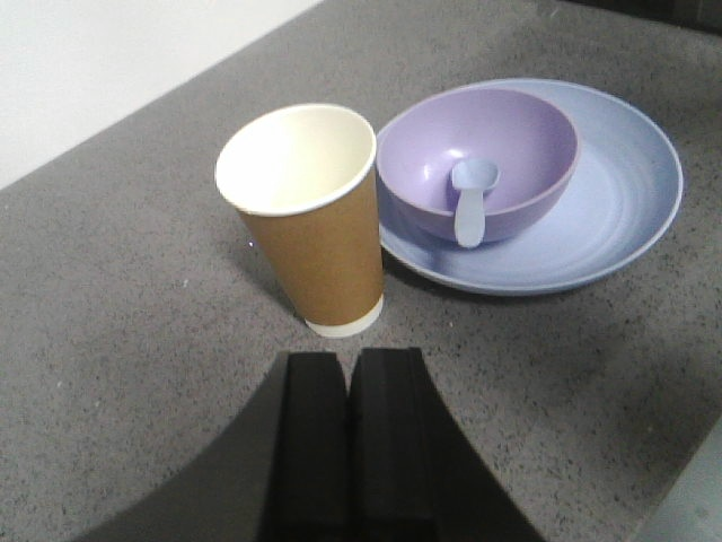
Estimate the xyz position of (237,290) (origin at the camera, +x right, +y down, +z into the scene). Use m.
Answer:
(-0.084, 0.032, 0.421)

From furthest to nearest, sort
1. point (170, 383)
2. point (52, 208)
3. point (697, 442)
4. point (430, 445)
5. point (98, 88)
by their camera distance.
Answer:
1. point (98, 88)
2. point (52, 208)
3. point (170, 383)
4. point (697, 442)
5. point (430, 445)

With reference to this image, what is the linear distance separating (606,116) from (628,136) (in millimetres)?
27

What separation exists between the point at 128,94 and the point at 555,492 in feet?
1.845

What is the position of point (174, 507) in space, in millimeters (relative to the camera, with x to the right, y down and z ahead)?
(-21, 31, 68)

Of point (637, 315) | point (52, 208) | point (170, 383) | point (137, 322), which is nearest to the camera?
point (637, 315)

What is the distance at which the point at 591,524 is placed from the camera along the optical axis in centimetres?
27.6

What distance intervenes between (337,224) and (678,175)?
24.3cm

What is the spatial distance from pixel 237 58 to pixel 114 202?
0.252 metres

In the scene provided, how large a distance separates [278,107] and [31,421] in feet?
1.184

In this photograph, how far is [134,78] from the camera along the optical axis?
0.614 m

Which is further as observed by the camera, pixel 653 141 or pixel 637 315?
pixel 653 141

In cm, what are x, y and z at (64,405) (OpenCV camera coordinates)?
(-19.2, 10.6, 38.0)

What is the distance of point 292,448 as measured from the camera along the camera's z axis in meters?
0.086

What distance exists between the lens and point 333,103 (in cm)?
56.8

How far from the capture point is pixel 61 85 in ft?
1.861

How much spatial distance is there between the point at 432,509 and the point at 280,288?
347 millimetres

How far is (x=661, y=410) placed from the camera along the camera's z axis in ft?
1.002

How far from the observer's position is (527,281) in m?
0.353

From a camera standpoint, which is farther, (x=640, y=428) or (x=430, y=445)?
(x=640, y=428)

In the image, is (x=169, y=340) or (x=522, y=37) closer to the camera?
(x=169, y=340)

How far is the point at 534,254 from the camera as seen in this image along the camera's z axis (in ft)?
1.242

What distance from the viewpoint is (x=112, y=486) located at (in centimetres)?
33.5
